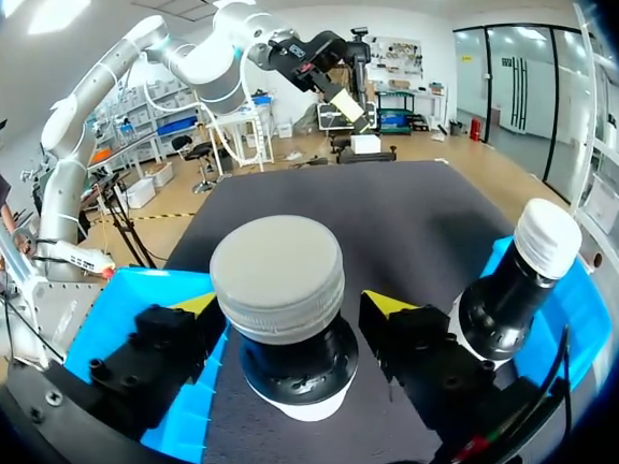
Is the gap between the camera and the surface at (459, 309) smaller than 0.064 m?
Nope
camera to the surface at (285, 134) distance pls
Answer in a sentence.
It's about 3.77 m away.
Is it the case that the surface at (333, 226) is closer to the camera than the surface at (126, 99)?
Yep
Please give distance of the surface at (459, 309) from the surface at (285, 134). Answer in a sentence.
They're about 4.10 m apart.
